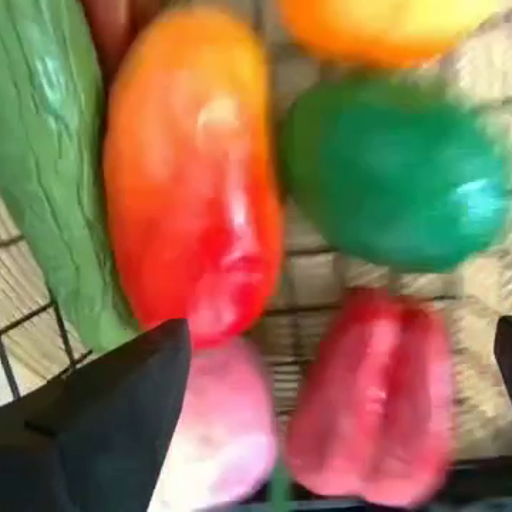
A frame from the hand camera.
Q1. The red-orange pepper @ (191, 185) stays put; if you carried the cucumber there, would you move it right or left across the image?
A1. right

Q2. The red-orange pepper @ (191, 185) is fixed in place; which horizontal direction should the green pepper @ (397, 169) be shifted to reach it?
A2. left

Q3. For the red pepper @ (371, 391) to reach the cucumber, which vertical direction in the image does it need to move?
A3. up

Q4. Along the horizontal axis of the image, is the red-orange pepper @ (191, 185) left or right of the red pepper @ (371, 391)?
A4. left

Q5. Take the red pepper @ (371, 391) as the reference point: in the frame, is the red-orange pepper @ (191, 185) up or down from it?
A5. up

Q6. The red pepper @ (371, 391) is the goal: which vertical direction on screen gets the green pepper @ (397, 169) there?
A6. down

